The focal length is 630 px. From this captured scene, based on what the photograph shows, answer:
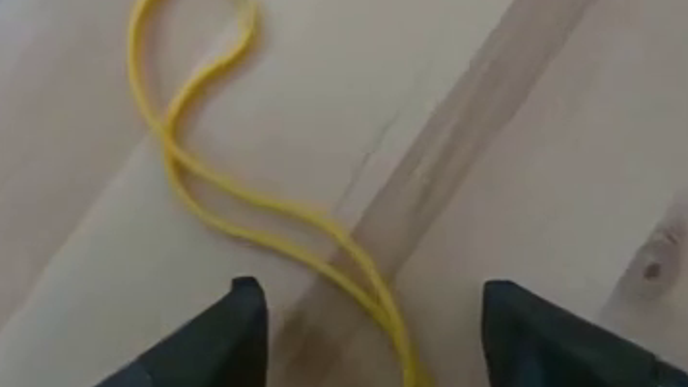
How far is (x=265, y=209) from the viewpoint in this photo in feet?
0.384

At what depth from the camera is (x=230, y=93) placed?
12.1cm

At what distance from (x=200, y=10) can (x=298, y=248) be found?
5.2 centimetres

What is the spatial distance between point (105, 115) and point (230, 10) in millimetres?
32

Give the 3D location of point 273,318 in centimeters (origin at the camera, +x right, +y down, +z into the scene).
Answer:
(-1.3, 2.3, 11.4)

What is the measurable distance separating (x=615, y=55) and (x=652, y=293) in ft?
0.145

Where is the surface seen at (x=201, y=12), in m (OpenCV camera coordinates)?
(-0.029, -0.036, 0.124)

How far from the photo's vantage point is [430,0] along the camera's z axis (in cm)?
12.2

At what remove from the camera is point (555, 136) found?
11.7 cm

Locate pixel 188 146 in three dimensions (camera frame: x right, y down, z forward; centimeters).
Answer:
(-3.0, -0.9, 12.0)

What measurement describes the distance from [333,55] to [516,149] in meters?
0.039

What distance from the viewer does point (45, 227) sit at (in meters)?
0.118

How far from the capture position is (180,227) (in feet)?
0.385

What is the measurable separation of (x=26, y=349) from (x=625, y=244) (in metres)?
0.112

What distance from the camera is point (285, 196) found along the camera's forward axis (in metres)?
0.117

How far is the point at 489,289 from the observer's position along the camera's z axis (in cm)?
10.5

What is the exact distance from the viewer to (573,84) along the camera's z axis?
0.118m
